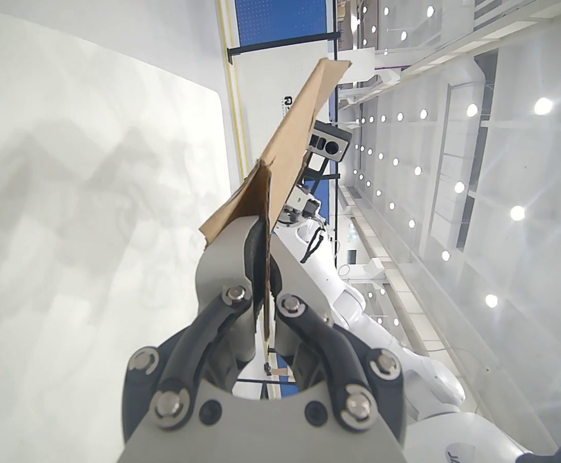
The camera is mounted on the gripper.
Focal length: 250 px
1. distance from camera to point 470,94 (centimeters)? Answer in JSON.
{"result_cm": 406.3}
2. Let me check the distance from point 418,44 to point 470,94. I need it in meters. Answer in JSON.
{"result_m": 1.488}
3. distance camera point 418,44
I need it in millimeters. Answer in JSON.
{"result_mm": 4662}
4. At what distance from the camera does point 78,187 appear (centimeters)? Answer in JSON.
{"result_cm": 21.5}
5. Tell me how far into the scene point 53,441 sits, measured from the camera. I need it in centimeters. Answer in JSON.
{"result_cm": 17.2}
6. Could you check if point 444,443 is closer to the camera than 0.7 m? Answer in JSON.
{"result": true}
